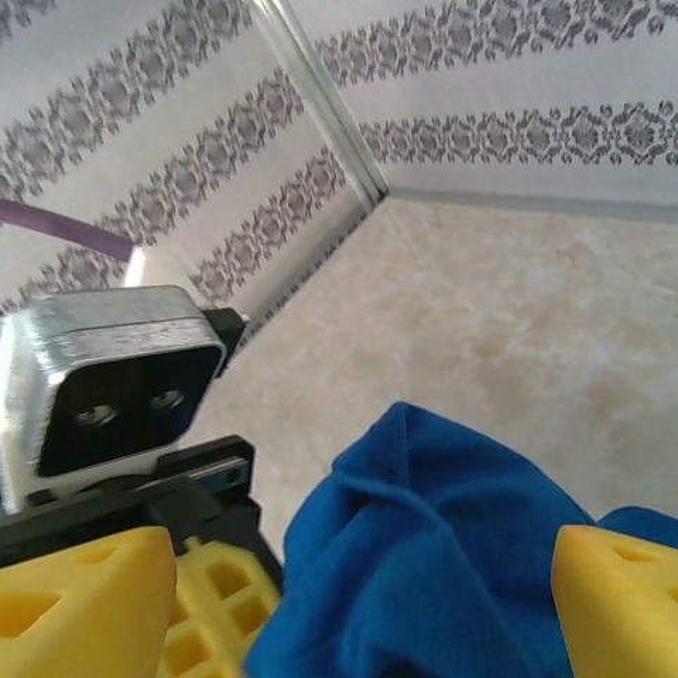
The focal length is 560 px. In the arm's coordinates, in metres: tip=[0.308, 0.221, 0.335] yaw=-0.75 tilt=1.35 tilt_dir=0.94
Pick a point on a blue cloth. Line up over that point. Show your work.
Blue cloth: at (418, 550)
Where the gripper would land: (437, 626)
Error right in the picture ≈ -0.002 m
Error up in the picture ≈ 0.016 m
Picture right, in the arm's axes = (cos(yaw), sin(yaw)) = (cos(-0.75), sin(-0.75)) = (0.732, -0.682)
Picture up, in the arm's axes = (-sin(yaw), cos(yaw)) = (0.682, 0.732)
Move = error right * picture right + error up * picture up = -0.002 * (0.732, -0.682) + 0.016 * (0.682, 0.732) = (0.009, 0.013) m
Target = tip + move = (0.308, 0.221) + (0.009, 0.013) = (0.317, 0.234) m
Distance to move = sqrt(0.009^2 + 0.013^2) = 0.016 m
Lined up to begin with (within 0.02 m)? 0.016 < 0.02, so yes
